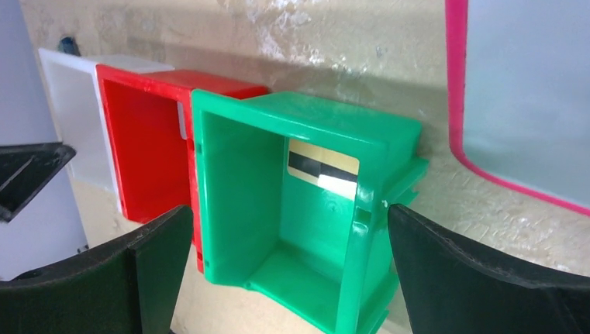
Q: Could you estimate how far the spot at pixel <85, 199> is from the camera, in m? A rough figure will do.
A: 0.62m.
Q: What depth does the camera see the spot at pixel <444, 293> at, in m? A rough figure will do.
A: 0.09m.
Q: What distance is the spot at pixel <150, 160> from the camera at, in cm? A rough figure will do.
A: 31cm.
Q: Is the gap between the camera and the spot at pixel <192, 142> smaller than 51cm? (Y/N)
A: Y.
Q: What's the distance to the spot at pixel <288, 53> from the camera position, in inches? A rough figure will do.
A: 9in.
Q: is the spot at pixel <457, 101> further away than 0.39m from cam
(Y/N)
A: N.
